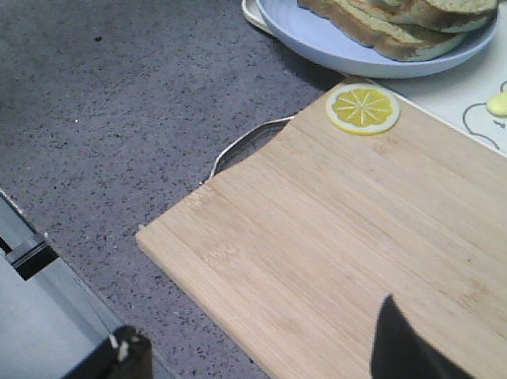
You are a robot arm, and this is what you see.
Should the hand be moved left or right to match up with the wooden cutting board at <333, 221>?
right

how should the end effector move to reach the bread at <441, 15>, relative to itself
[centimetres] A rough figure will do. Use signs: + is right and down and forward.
+15, -9, +33

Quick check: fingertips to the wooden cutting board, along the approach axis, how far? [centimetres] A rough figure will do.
22

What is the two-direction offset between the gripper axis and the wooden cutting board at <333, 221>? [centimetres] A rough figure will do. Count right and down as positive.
+5, +4

